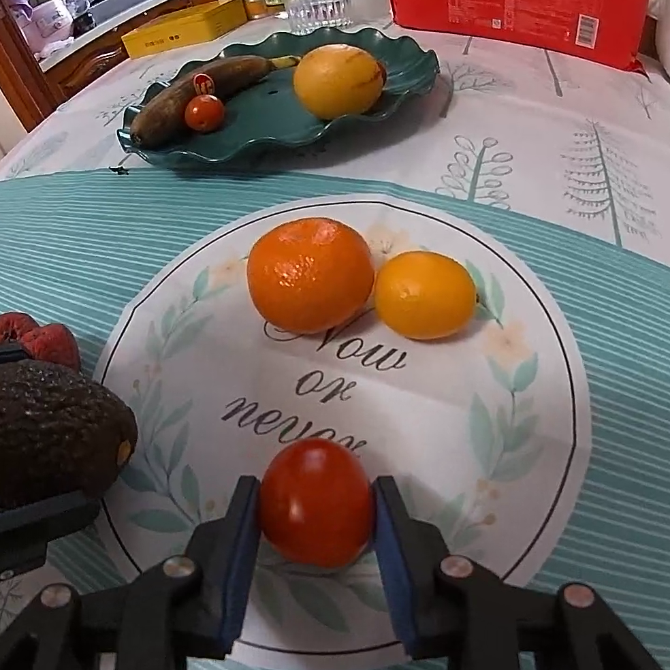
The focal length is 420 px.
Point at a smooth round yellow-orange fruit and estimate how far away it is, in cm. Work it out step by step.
Position in the image: (425, 296)
Edges: (374, 295), (476, 295)
Apparent size = 476 − 374 = 102 px
Real size ≈ 3.5 cm
Distance from the camera = focal length × real size ÷ apparent size = 420 × 3.5 ÷ 102 = 14.4 cm
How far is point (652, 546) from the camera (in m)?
0.101
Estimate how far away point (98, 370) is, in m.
0.174
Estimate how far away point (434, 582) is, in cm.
7.6
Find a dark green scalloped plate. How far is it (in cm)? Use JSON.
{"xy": [266, 115], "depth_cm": 24.6}
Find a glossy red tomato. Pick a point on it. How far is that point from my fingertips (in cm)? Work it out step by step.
Where the fingertips would meet: at (319, 494), depth ≈ 12.9 cm
Glossy red tomato: at (315, 514), depth ≈ 10.4 cm
Forward = object depth − fingertip depth = 10.4 − 12.9 = -2.5 cm
Right of the fingertips ≈ -0.1 cm
Down from the fingertips ≈ -0.2 cm
Straight-line distance = √(forward² + right² + down²) = √((-2.5)² + (-0.1)² + (-0.2)²) = 2.5 cm
